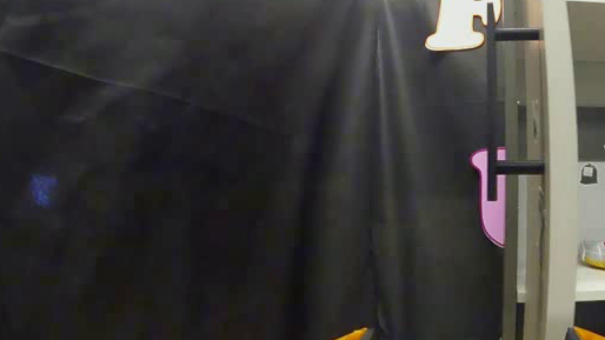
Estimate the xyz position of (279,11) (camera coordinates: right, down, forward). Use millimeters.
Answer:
(-76, -360, 724)

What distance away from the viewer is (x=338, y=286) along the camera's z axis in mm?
937

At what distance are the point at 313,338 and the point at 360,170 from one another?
0.515 meters

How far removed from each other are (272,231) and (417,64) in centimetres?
68.4

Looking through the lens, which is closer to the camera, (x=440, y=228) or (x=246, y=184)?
(x=246, y=184)

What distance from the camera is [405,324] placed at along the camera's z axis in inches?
39.34

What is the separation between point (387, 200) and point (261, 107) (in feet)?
1.672

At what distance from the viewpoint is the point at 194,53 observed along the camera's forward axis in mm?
558

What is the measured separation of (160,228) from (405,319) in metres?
0.791

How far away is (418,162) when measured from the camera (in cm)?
100.9

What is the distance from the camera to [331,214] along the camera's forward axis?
95.8 cm

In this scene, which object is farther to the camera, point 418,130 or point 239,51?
point 418,130

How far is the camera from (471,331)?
0.916 metres

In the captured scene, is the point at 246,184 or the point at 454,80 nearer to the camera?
the point at 246,184

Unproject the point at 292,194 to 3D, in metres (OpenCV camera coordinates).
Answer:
(-0.023, 0.059, 0.821)

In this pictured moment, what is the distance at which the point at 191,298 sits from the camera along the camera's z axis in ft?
1.843

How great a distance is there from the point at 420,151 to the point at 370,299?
19.78 inches

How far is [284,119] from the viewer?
0.785 meters

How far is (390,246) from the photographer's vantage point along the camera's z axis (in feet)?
3.380

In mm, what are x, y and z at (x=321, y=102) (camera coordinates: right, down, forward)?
(42, -183, 913)

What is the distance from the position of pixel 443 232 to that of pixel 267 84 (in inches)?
25.25
